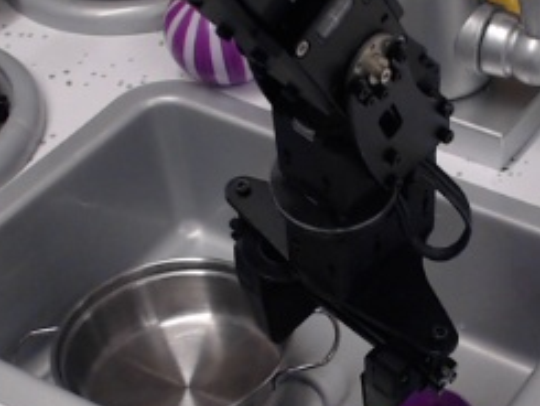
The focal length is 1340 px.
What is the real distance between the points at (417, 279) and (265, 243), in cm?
5.9
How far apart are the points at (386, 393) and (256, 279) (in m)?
0.063
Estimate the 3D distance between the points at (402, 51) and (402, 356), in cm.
12.6
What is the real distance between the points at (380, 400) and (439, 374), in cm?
2.9
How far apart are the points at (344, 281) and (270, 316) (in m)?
0.071
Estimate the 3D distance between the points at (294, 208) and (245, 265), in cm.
7.0
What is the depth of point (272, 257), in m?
0.476
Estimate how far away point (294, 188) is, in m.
0.413
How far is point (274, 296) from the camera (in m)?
0.490
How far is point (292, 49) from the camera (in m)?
0.324
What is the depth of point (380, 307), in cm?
44.5
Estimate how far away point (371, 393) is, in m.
0.472
